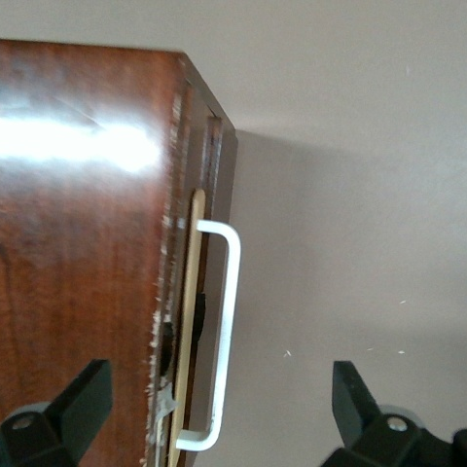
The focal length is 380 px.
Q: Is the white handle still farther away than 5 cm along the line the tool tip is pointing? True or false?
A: true
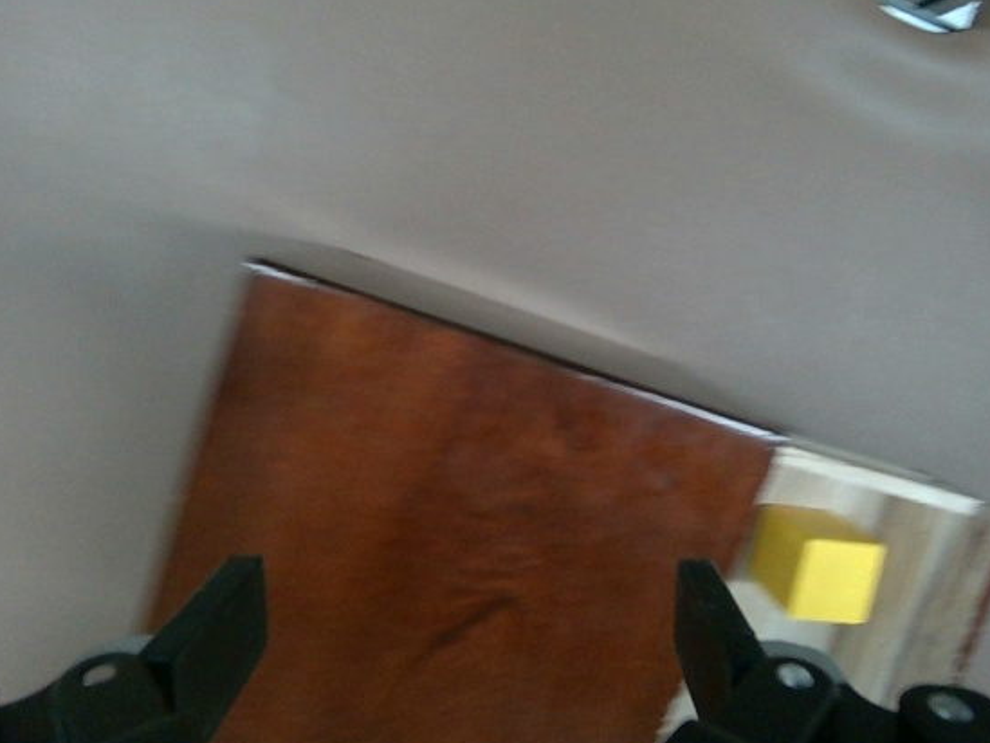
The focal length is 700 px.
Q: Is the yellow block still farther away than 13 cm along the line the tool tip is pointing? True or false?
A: true
